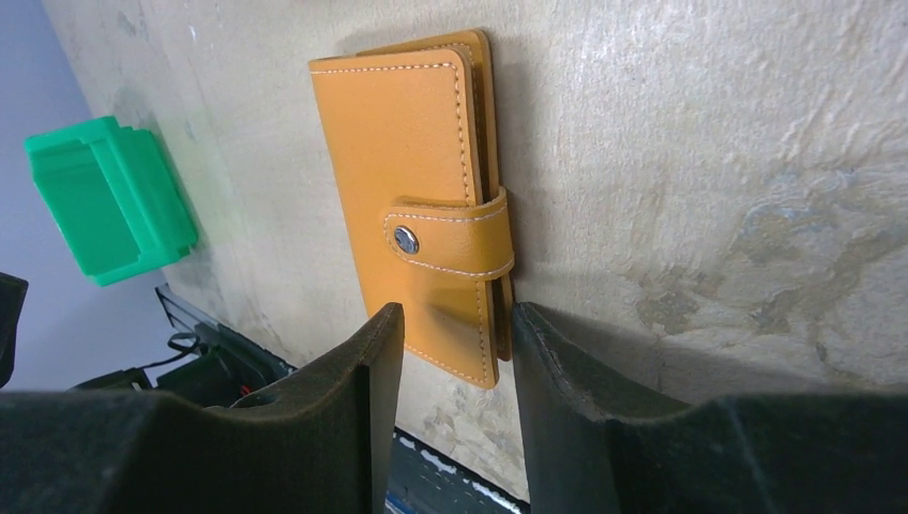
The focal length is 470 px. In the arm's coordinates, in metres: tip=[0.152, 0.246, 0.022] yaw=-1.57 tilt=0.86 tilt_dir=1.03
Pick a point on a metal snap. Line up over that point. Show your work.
Metal snap: at (405, 240)
Where the gripper would land: (457, 312)
Offset right in the picture ≈ -0.014 m
Offset up in the picture ≈ 0.024 m
Picture right, in the arm's axes = (cos(yaw), sin(yaw)) = (cos(-1.57), sin(-1.57)) = (0.001, -1.000)
Picture up, in the arm's axes = (-sin(yaw), cos(yaw)) = (1.000, 0.001)
Move = offset right × picture right + offset up × picture up = -0.014 × (0.001, -1.000) + 0.024 × (1.000, 0.001) = (0.024, 0.014) m
New position = tip + move = (0.152, 0.246) + (0.024, 0.014) = (0.176, 0.260) m
Length of the move = √(0.024² + 0.014²) = 0.028 m
Lined up before the move (within 0.02 m)? 0.028 ≥ 0.02, so no
